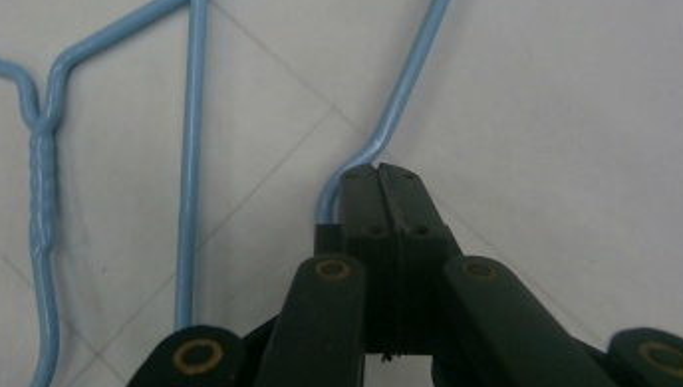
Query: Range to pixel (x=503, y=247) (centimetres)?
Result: 11.8 centimetres
